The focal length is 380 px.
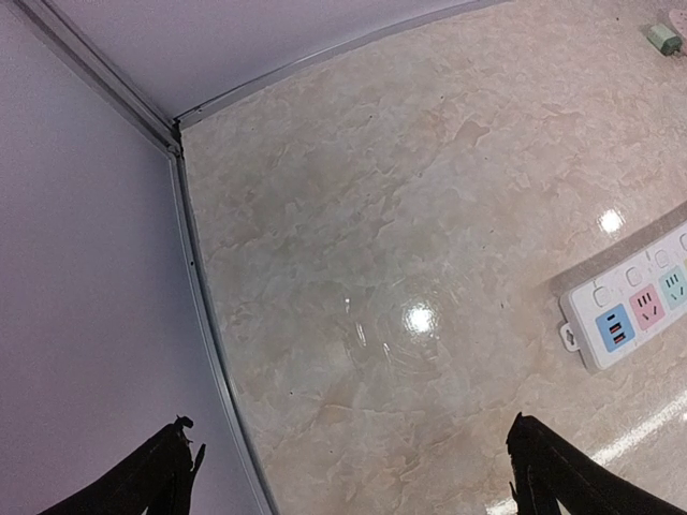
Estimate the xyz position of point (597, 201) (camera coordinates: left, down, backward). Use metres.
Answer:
(-0.265, -0.060, -0.335)

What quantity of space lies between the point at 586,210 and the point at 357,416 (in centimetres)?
30.7

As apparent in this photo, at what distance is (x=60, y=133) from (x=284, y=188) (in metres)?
0.252

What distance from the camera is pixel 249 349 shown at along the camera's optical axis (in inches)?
14.53

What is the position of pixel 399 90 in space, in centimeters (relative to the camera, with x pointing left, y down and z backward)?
(-6.6, -20.0, -42.2)

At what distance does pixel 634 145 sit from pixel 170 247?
1.895ft

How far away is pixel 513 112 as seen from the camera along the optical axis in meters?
0.384

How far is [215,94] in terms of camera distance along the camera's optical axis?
501 millimetres

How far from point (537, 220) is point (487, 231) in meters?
0.054

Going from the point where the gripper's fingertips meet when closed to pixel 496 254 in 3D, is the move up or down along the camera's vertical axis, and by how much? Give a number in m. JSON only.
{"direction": "up", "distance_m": 0.054}

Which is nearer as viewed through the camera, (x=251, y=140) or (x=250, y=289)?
(x=250, y=289)

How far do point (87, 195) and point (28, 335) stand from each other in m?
0.167

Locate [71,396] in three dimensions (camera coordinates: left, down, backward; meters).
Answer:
(0.192, 0.097, -0.206)

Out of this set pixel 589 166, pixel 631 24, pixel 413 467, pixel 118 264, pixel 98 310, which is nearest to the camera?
pixel 98 310

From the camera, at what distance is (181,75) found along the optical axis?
17.52 inches

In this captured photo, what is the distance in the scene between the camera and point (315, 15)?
17.04 inches

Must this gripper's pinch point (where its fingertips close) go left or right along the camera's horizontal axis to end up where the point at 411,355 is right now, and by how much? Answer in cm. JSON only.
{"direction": "right", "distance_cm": 6.0}

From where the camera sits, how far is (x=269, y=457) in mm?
332

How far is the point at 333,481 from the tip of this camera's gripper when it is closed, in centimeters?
27.2

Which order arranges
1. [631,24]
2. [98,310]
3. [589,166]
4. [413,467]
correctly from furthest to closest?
1. [631,24]
2. [589,166]
3. [413,467]
4. [98,310]

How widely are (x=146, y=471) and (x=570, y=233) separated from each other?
385 mm

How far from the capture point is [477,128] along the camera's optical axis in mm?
387

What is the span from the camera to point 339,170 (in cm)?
40.6

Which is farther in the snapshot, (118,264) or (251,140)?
(251,140)

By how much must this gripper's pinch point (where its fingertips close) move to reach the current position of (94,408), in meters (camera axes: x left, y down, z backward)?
(0.186, 0.061, -0.129)

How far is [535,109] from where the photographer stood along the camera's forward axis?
37.9 cm

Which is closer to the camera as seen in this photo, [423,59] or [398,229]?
[398,229]
